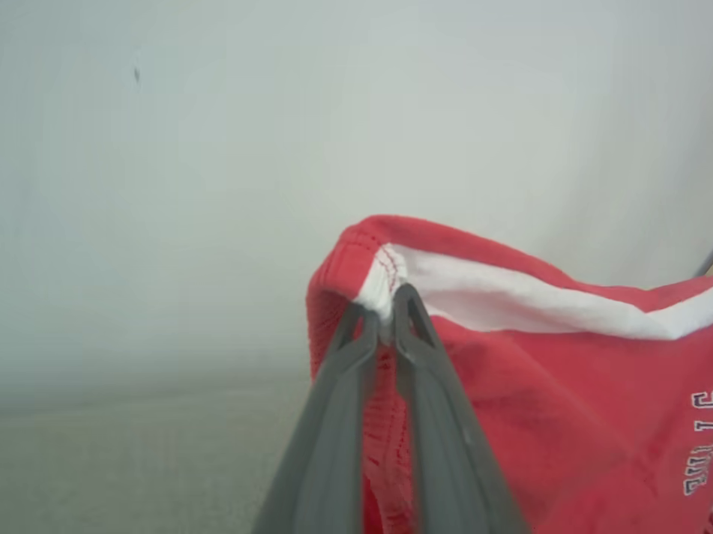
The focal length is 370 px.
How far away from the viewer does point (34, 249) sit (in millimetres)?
352

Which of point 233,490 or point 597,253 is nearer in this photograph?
point 233,490

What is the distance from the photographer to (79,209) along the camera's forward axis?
354 mm

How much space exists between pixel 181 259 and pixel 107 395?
209mm

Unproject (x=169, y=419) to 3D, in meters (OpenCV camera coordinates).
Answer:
(-0.153, 0.125, 0.292)

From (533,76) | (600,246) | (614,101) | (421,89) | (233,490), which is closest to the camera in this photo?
(233,490)

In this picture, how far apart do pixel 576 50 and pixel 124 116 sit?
22.62 inches

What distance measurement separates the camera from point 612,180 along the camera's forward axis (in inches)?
26.65

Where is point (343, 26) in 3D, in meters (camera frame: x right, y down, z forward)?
(-0.013, -0.247, 0.376)

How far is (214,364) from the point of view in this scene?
0.504m

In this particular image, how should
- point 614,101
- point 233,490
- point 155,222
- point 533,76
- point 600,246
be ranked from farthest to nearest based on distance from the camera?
point 600,246
point 614,101
point 533,76
point 155,222
point 233,490

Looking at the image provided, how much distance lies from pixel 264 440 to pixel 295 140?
30.9 centimetres

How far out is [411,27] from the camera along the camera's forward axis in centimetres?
40.2

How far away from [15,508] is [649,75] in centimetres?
92.1

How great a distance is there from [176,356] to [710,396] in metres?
0.522

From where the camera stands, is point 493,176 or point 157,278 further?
point 493,176

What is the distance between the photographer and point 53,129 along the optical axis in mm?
319

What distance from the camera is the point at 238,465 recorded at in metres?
0.271

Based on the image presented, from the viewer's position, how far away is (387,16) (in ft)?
1.267

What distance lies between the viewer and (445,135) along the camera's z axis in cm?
48.9

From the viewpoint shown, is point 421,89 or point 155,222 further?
point 421,89

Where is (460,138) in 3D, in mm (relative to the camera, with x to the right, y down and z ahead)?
(145, -178, 501)

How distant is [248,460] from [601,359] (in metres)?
0.255
